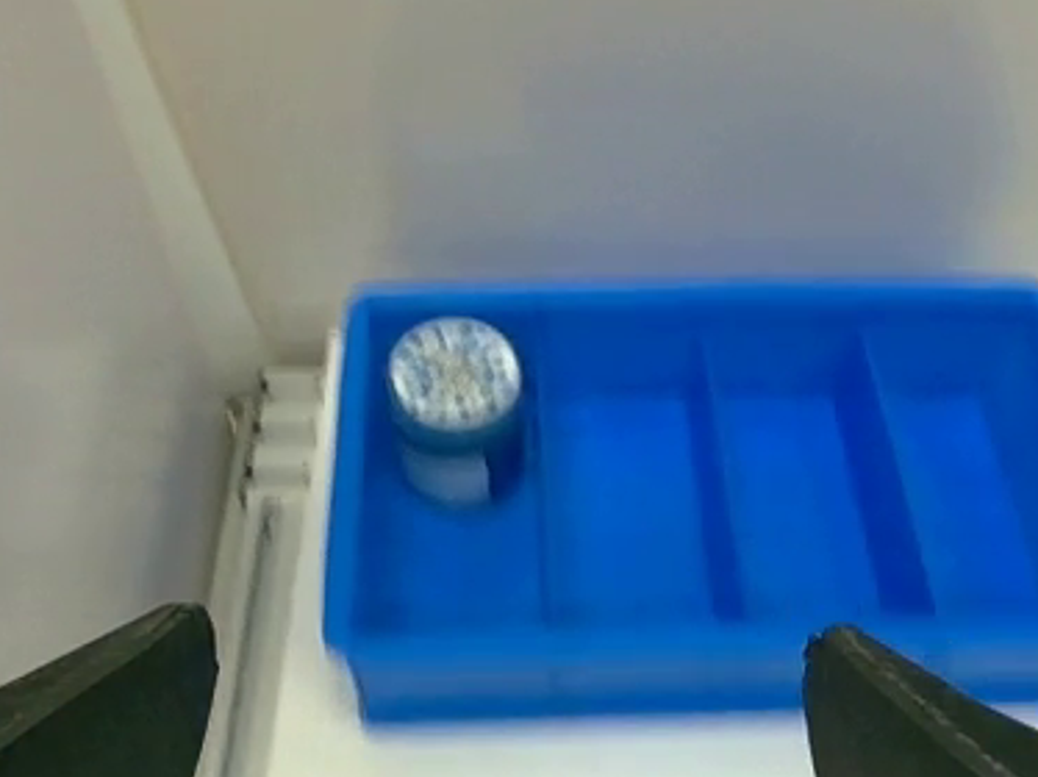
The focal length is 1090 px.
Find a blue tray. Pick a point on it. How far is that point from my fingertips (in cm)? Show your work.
Where the fingertips would meet: pixel (502, 643), depth: about 14.9 cm
Blue tray: pixel (764, 467), depth: about 56.2 cm
Forward = object depth - fingertip depth = 56.2 - 14.9 = 41.3 cm
Right of the fingertips: about 11.8 cm
Down from the fingertips: about -4.4 cm
Total distance = sqrt(forward^2 + right^2 + down^2) = sqrt(41.3^2 + 11.8^2 + (-4.4)^2) = 43.2 cm
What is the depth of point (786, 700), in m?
0.492
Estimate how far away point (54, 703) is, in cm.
10.7
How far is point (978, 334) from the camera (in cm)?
56.1
